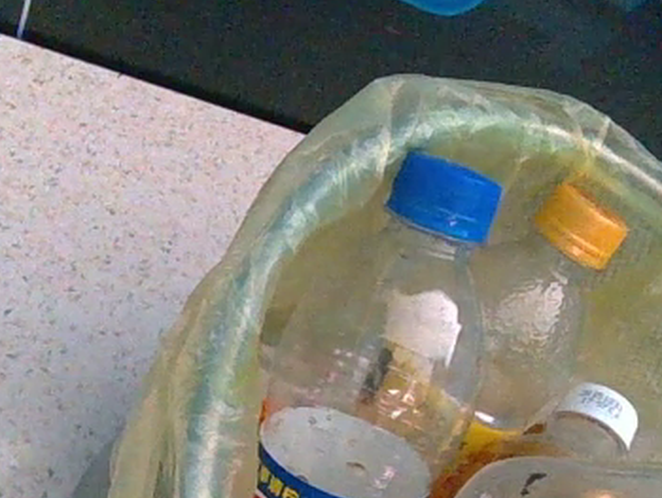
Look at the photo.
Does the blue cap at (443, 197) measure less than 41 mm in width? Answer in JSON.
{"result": true}
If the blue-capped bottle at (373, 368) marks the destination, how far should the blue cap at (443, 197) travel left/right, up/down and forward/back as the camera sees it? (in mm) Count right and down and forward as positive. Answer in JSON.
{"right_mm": -19, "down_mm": 48, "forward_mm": 13}
